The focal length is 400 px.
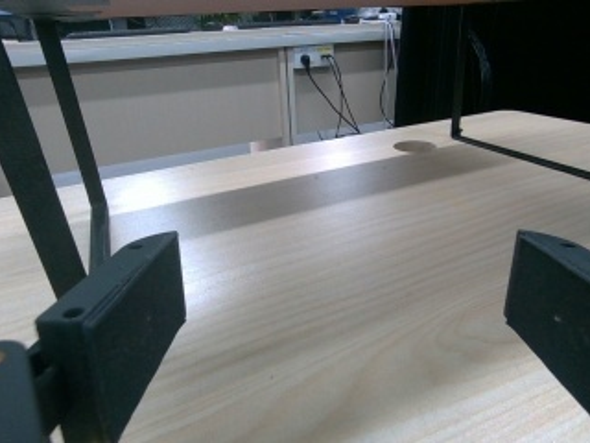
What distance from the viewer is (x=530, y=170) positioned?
0.461m

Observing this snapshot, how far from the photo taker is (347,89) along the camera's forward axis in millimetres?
1577

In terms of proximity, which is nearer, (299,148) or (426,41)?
(299,148)

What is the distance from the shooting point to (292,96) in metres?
1.454

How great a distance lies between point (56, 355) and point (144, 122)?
1.349 m

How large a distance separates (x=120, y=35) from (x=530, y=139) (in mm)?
1382

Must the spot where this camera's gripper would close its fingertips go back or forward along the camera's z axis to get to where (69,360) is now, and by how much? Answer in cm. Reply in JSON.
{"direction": "back", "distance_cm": 4.9}

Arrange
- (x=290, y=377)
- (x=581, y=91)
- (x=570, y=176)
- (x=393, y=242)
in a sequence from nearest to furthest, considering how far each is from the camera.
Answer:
(x=290, y=377) < (x=393, y=242) < (x=570, y=176) < (x=581, y=91)

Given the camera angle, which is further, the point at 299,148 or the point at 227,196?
the point at 299,148

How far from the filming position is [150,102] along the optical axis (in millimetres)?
1277

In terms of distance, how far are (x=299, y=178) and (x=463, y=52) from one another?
29.8cm

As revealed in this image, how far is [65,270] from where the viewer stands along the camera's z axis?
20.2 cm

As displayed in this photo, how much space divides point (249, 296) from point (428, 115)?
4.840 ft

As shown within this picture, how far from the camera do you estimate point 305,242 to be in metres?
0.339

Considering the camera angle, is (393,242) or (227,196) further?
(227,196)

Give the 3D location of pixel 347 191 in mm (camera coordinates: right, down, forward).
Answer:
(58, -33, 437)

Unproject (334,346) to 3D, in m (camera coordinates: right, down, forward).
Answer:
(0.023, 0.070, 0.225)

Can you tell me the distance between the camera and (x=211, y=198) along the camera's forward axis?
1.460ft

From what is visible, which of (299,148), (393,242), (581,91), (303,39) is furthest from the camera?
(303,39)

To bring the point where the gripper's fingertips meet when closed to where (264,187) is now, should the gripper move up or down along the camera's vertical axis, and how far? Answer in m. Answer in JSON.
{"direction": "up", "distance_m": 0.047}

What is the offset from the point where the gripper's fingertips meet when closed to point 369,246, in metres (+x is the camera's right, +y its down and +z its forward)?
(0.047, 0.013, 0.213)

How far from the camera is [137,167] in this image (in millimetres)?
1343

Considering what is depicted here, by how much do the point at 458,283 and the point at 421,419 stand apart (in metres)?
0.117

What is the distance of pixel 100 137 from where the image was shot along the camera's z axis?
4.141ft

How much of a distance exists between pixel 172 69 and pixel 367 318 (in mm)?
1228

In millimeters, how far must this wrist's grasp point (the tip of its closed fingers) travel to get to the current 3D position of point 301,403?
113

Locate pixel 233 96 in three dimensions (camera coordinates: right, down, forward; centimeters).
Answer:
(-20.9, -42.4, 137.5)
